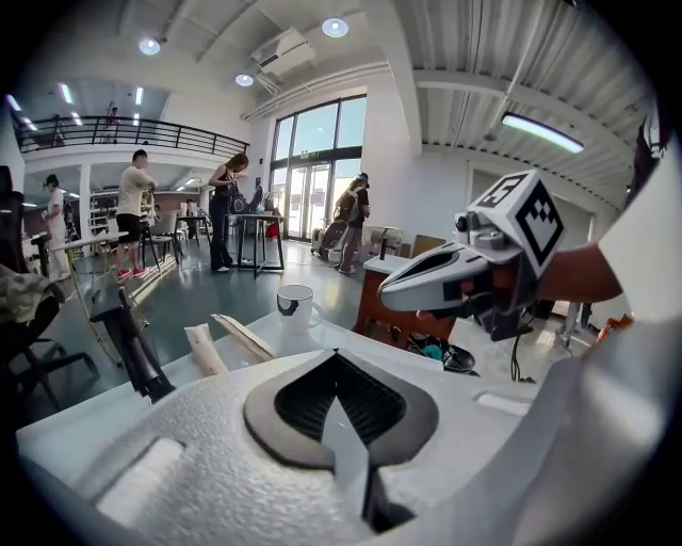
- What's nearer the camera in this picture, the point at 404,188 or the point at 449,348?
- The point at 449,348
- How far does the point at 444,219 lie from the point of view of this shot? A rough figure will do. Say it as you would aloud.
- Two hundred seventy-nine centimetres
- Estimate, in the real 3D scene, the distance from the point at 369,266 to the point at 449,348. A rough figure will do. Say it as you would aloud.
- One hundred two centimetres
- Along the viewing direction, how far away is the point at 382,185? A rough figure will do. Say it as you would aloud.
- Three hundred twenty-one centimetres
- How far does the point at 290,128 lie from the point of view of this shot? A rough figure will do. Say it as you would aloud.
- Four hundred thirty-one centimetres
